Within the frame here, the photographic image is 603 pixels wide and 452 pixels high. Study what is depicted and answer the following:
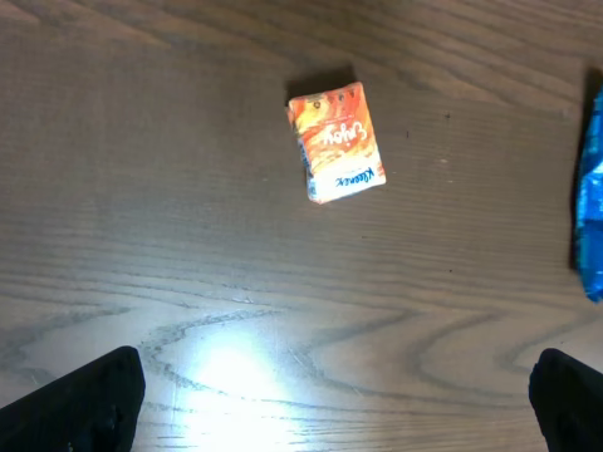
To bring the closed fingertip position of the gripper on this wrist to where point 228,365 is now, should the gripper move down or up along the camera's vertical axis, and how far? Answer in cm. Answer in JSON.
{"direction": "down", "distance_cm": 7.2}

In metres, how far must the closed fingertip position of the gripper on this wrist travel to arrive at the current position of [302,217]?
0.219

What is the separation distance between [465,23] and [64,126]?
0.303m

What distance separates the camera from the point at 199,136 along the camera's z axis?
292mm

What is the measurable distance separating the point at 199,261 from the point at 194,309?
0.036 meters

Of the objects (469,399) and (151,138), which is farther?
(469,399)

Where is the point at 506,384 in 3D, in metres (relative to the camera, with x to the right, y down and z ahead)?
(0.189, 0.146, 0.359)

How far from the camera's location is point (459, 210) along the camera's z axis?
0.332m

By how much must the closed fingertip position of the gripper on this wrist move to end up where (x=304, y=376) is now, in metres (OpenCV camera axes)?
(-0.004, 0.086, 0.230)

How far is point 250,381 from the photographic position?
12.51 inches

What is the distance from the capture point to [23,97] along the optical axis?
271 mm

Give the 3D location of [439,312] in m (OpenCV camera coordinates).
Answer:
(0.117, 0.073, 0.339)

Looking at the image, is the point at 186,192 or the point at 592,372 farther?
the point at 186,192

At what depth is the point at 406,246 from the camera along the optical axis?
1.074 feet

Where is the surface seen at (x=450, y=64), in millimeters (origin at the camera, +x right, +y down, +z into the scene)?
(119, -129, 317)

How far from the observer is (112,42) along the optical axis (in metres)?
0.276

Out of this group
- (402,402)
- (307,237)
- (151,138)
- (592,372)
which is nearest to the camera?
(592,372)

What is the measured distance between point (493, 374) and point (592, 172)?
0.200 meters

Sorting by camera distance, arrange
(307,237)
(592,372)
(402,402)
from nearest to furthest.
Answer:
1. (592,372)
2. (307,237)
3. (402,402)

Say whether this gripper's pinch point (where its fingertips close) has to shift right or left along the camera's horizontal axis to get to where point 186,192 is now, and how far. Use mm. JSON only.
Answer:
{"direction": "left", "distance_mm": 87}

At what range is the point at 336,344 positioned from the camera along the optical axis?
1.071 ft

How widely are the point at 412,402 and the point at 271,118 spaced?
262 mm

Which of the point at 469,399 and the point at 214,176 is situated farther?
the point at 469,399

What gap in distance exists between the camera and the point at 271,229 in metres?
0.308

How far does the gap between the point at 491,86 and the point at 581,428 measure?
313 millimetres

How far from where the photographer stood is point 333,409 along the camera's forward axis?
1.090 feet

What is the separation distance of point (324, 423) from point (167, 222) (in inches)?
7.98
